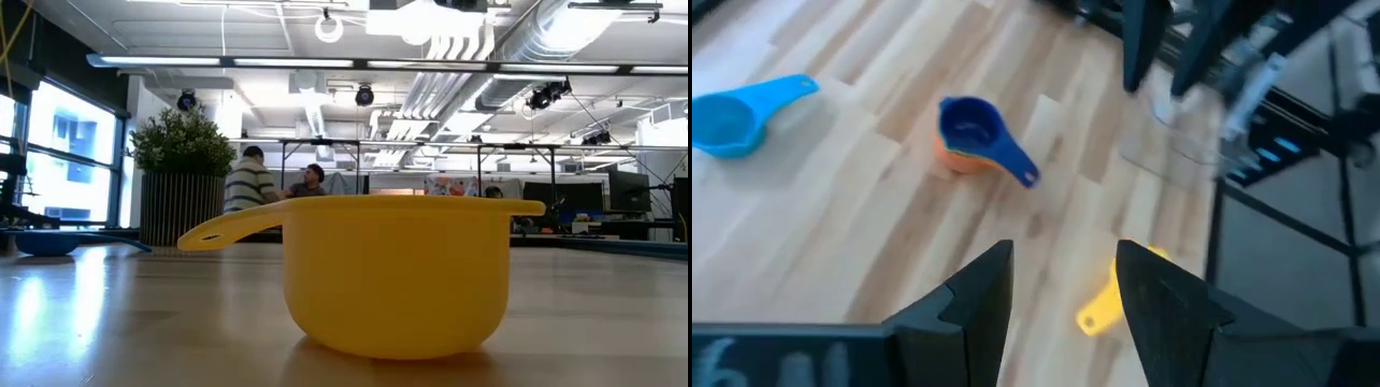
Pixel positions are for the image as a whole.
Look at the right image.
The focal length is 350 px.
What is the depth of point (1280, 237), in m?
1.745
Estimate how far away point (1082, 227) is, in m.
0.470
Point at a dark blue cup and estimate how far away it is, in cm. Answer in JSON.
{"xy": [977, 134], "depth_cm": 43.9}
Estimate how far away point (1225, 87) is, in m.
0.633
